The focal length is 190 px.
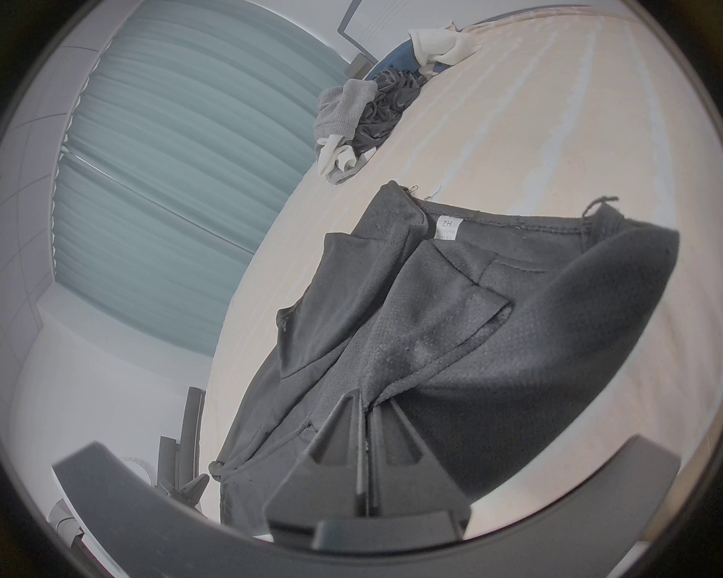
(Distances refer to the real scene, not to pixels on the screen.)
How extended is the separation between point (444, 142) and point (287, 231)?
1.700ft

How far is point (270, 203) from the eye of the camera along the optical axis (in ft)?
4.543

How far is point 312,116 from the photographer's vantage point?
1.099 metres

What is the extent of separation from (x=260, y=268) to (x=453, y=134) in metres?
0.748

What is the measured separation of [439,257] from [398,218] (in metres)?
0.067

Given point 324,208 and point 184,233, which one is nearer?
point 324,208

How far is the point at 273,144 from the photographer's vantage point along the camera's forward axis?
1.133m

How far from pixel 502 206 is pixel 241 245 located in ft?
5.935

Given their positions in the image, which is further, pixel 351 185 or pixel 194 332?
pixel 194 332

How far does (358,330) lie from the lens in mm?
138

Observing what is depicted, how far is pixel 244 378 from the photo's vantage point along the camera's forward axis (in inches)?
13.62

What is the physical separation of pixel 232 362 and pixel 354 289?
21.91 inches

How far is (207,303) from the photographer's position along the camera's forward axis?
1669mm

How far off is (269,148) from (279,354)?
5.087ft

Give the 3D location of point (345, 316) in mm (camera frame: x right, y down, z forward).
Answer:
(-12, 20, 139)

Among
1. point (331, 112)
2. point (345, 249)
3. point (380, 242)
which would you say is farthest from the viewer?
point (331, 112)

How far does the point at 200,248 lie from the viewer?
1.357 m

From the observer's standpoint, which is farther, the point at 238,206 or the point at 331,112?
the point at 238,206

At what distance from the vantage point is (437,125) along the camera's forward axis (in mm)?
194

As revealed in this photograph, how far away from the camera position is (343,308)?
0.160 m

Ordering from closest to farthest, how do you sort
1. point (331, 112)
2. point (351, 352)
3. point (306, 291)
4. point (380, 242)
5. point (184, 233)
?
point (351, 352) < point (380, 242) < point (306, 291) < point (331, 112) < point (184, 233)

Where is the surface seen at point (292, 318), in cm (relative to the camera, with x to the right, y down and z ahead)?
(-8.2, 3.5, 22.4)

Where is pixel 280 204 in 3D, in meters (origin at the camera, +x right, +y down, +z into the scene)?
(-0.645, -0.676, 1.418)
